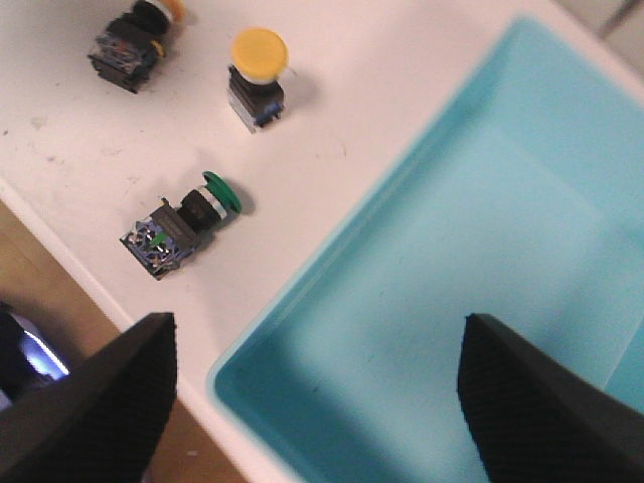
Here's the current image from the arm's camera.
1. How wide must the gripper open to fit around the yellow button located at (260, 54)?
about 3.6 centimetres
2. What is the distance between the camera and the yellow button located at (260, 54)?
about 32.4 centimetres
